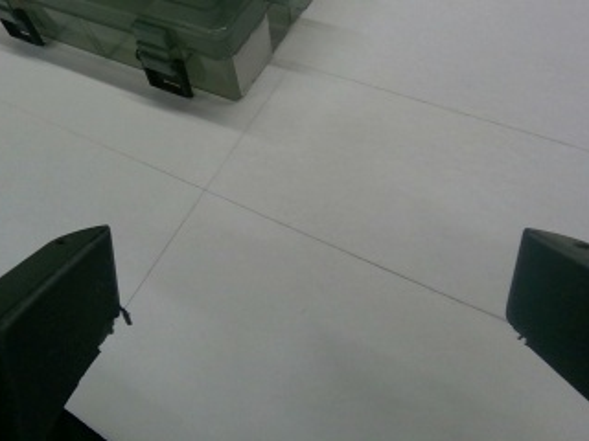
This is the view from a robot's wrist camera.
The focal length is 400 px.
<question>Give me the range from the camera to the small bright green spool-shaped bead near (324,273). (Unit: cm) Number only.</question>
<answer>Not in this picture</answer>
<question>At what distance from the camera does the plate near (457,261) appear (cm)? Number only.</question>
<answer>No plate in view</answer>
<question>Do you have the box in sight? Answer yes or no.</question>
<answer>Yes</answer>
